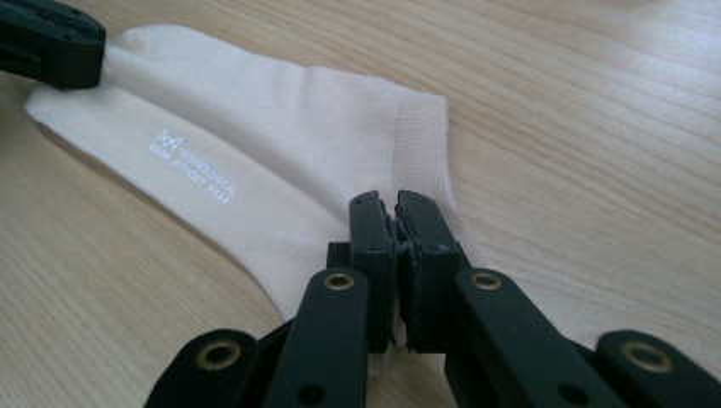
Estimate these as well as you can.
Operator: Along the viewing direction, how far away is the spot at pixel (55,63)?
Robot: 0.145 metres
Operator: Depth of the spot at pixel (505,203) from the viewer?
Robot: 0.116 metres
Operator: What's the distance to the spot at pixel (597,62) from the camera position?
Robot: 0.137 metres
